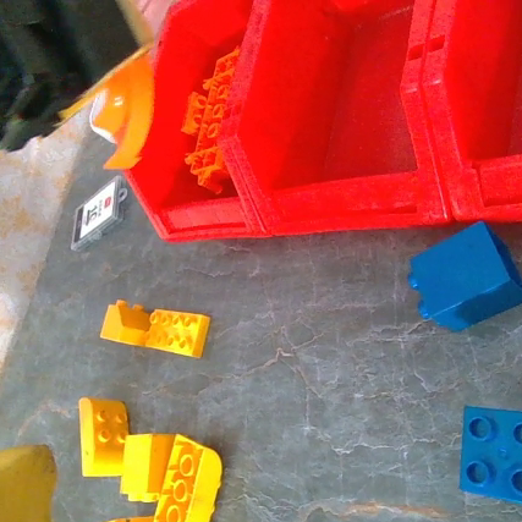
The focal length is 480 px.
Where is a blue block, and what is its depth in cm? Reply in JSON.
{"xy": [466, 275], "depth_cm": 20.8}
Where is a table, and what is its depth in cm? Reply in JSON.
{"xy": [328, 367], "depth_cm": 28.1}
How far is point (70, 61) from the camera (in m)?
0.217
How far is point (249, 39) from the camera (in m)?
0.285
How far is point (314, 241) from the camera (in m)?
0.315
